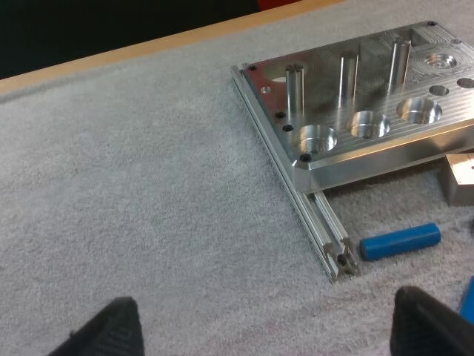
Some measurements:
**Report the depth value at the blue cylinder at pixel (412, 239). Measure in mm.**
Roughly 379 millimetres.

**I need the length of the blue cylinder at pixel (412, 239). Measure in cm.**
It measures roughly 7 centimetres.

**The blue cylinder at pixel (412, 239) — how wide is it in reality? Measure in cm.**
My estimate is 2 centimetres.

